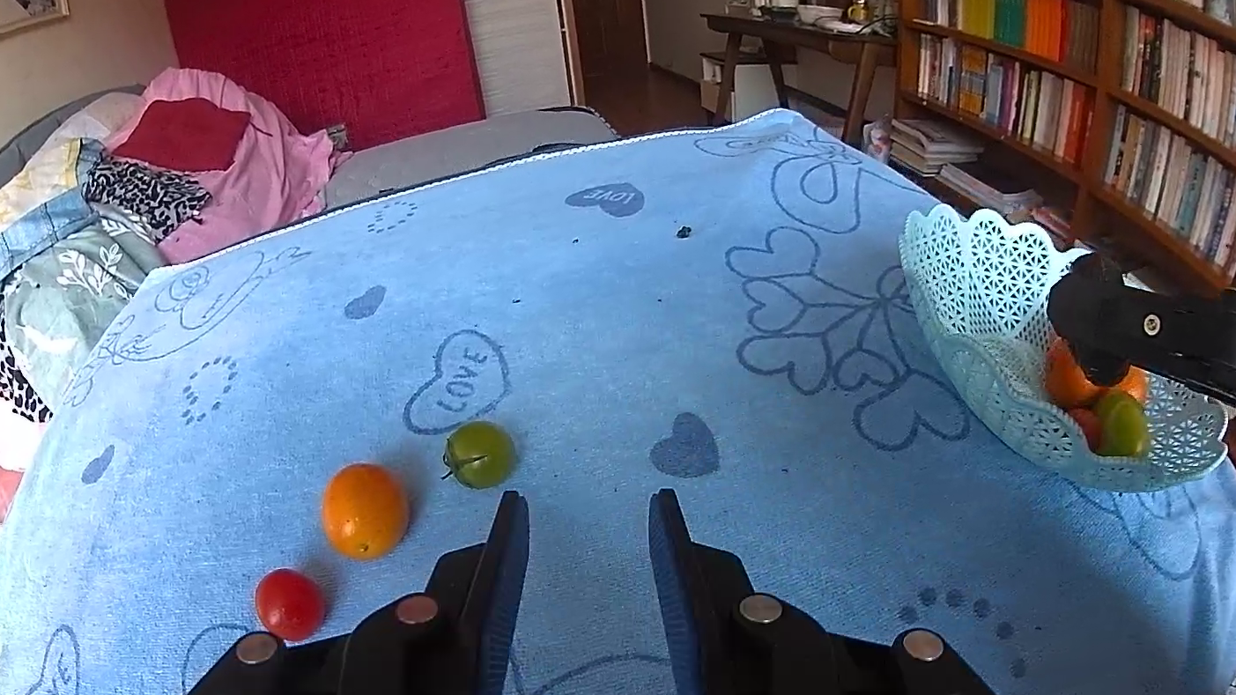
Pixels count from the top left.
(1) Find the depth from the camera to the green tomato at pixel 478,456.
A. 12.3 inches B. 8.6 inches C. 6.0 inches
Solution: B
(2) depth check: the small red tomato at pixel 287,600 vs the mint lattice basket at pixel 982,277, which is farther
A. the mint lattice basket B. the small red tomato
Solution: A
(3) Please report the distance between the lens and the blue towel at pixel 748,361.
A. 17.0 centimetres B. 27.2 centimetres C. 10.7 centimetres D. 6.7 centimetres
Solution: B
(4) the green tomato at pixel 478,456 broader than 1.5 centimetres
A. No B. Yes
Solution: B
